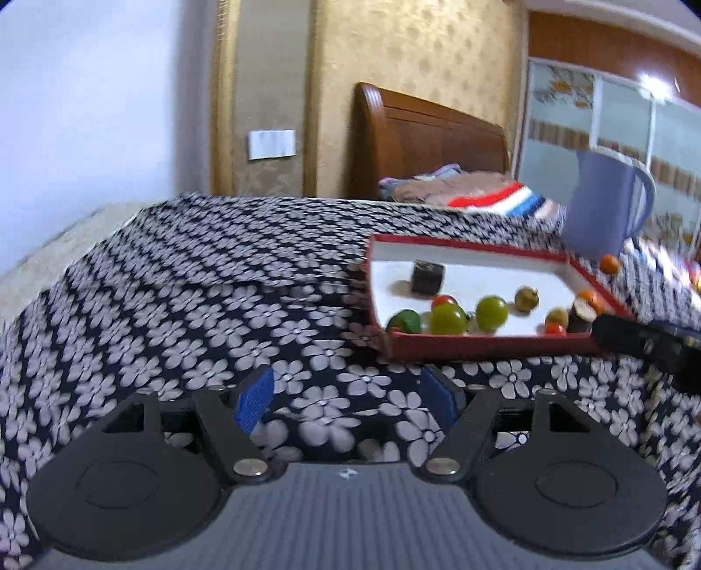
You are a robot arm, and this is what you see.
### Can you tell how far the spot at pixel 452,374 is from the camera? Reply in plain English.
The distance between the lens and the spot at pixel 452,374 is 9.7 inches.

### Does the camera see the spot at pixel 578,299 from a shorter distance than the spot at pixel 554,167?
Yes

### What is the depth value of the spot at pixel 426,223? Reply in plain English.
The spot at pixel 426,223 has a depth from the camera of 22.8 inches.

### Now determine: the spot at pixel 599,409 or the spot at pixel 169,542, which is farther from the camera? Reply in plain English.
Of the spot at pixel 599,409 and the spot at pixel 169,542, the camera is farther from the spot at pixel 599,409.

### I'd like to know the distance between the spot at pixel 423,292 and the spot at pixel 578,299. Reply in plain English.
The straight-line distance between the spot at pixel 423,292 and the spot at pixel 578,299 is 7.2 inches.

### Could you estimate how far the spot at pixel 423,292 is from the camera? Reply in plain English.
The depth at the spot at pixel 423,292 is 13.8 inches.

